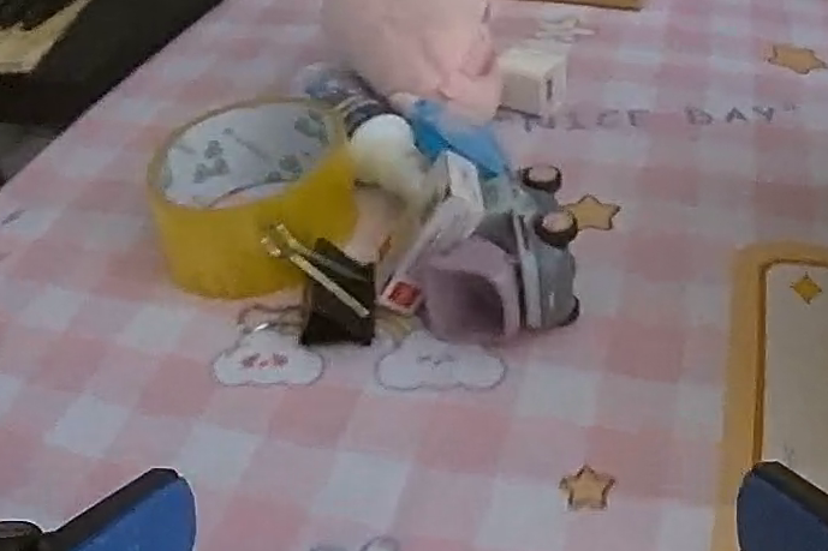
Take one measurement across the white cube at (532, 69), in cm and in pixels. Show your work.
Real size ≈ 3.9 cm
Edge pixels: (532, 42), (532, 117)
Apparent size = 117 - 42 = 75 px
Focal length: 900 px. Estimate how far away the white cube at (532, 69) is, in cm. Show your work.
Distance from the camera = focal length · real size / apparent size = 900 · 3.9 / 75 = 46.8 cm
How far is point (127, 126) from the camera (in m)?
0.47
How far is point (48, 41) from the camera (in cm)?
54.4
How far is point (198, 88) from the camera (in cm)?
49.9
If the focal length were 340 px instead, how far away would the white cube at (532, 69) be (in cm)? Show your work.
Distance from the camera = focal length · real size / apparent size = 340 · 3.9 / 75 = 17.7 cm
